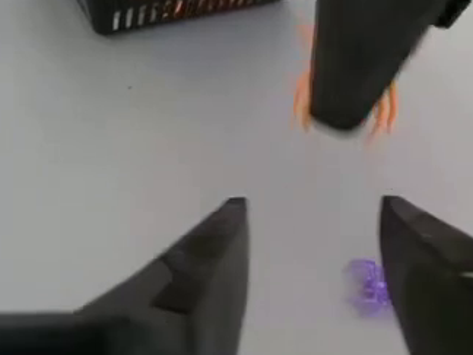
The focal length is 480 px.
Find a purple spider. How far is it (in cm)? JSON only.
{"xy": [372, 295], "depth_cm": 20.7}
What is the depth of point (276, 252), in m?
0.21
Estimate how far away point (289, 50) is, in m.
0.28
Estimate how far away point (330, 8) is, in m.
0.09
